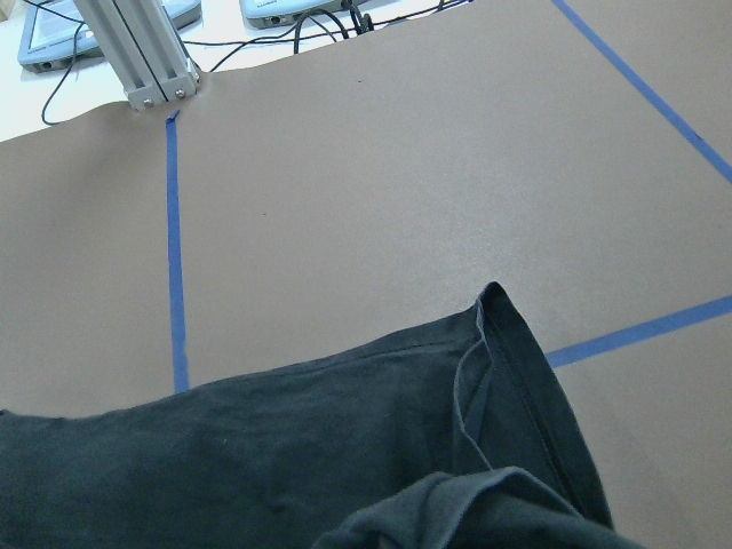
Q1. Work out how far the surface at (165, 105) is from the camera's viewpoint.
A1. 52.4 centimeters

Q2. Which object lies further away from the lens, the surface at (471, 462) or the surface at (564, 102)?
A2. the surface at (564, 102)

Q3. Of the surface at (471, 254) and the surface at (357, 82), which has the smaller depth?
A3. the surface at (471, 254)

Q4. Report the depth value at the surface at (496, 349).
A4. 31.3 centimeters

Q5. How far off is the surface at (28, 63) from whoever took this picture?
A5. 82.3 centimeters

